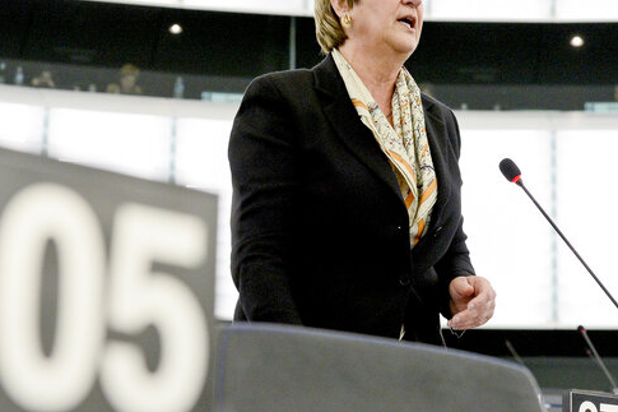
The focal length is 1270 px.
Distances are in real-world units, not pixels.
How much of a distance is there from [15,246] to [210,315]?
103mm

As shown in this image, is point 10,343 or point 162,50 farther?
point 162,50

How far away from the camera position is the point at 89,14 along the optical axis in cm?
1161

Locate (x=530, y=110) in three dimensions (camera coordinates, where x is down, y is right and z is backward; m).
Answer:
(-0.88, 2.04, -11.71)

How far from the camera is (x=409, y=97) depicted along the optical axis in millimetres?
2349

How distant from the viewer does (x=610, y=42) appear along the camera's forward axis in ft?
38.9

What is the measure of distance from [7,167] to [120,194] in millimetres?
59

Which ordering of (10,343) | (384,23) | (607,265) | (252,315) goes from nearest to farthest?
(10,343)
(252,315)
(384,23)
(607,265)

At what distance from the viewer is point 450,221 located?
2.25 meters

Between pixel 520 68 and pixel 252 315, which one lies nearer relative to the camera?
pixel 252 315

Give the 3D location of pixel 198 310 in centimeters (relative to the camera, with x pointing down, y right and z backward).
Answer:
(5, -5, -60)

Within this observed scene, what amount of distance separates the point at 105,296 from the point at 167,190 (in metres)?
0.06

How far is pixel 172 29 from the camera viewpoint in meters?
11.8

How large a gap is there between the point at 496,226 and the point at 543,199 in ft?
1.78

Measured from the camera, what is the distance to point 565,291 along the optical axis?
37.4 ft

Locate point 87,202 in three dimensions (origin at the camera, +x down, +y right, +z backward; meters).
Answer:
(0.00, -0.10, -0.57)

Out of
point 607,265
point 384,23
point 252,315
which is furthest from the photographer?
point 607,265

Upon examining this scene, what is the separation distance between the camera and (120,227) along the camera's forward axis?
582mm

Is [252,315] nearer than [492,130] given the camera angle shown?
Yes

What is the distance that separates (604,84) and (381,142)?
9989 mm

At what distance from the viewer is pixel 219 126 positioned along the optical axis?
1165cm

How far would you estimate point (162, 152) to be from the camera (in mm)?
11551

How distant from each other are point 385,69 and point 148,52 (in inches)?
374
